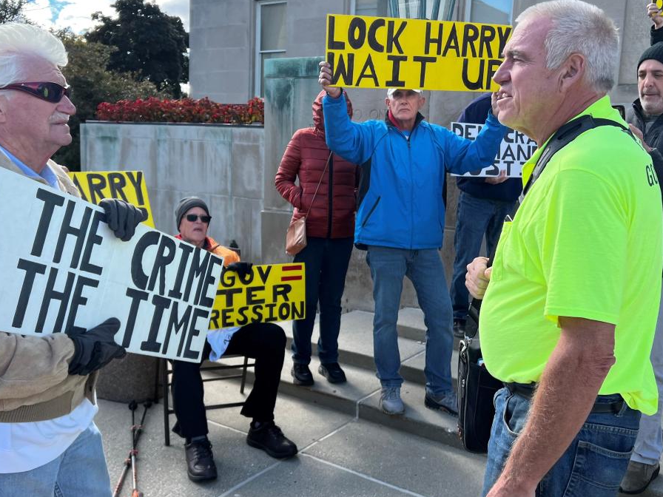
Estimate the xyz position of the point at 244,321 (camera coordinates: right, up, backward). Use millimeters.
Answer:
(-546, -458, -4058)

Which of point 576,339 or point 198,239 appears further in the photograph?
point 198,239

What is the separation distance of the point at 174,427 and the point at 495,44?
3.24 meters

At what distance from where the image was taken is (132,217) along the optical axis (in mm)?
2089

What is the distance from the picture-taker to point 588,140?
4.50ft

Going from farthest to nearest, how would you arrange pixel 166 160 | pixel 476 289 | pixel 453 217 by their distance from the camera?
pixel 166 160, pixel 453 217, pixel 476 289

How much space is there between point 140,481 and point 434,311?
2.01m

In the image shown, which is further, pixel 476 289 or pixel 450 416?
pixel 450 416

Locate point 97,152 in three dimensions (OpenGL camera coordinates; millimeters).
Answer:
(-3486, 1427, -9605)

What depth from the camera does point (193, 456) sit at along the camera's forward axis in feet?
11.8

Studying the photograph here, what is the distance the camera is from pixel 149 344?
2.27 m

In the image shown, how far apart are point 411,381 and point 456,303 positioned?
2.88ft

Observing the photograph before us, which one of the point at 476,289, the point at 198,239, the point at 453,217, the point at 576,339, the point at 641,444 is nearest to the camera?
the point at 576,339

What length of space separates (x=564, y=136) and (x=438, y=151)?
270cm

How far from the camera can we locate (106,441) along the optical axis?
3990 millimetres

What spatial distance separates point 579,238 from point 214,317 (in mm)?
2900

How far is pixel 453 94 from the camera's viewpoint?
18.9 feet

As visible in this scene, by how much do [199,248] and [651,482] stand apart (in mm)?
2629

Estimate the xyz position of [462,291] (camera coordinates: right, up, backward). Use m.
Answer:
(1.06, -0.34, -5.20)

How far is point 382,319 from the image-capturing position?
13.5ft

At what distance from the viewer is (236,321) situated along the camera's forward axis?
4030mm

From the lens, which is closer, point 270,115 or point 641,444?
point 641,444

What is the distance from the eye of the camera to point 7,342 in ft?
5.53
